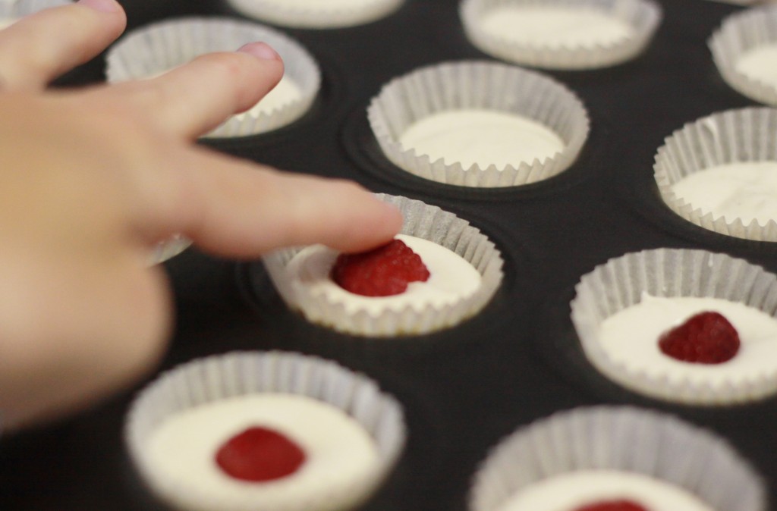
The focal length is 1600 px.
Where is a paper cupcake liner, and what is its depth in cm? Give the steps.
Position in the image: (406, 315)
Opposite edges: (289, 306), (498, 255)
Size in the image = sqrt((498 - 289)^2 + (306 - 255)^2) = 215 px
Real size: about 4.2 cm
Depth = focal length * real size / size in the image = 1600 * 4.2 / 215 = 31.3 cm
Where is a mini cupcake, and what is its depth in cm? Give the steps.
Position in the image: (409, 305)
Opposite edges: (281, 295), (502, 262)
Size in the image = sqrt((502 - 281)^2 + (295 - 262)^2) = 223 px
Real size: about 4.4 cm
Depth = focal length * real size / size in the image = 1600 * 4.4 / 223 = 31.6 cm
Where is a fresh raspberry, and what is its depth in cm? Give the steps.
Position in the image: (380, 270)
Opposite edges: (331, 276), (425, 265)
Size in the image = sqrt((425 - 331)^2 + (276 - 265)^2) = 95 px
Real size: about 1.8 cm
Depth = focal length * real size / size in the image = 1600 * 1.8 / 95 = 30.3 cm
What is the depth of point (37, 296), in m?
0.238
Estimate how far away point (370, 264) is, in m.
0.309
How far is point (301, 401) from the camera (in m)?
0.292
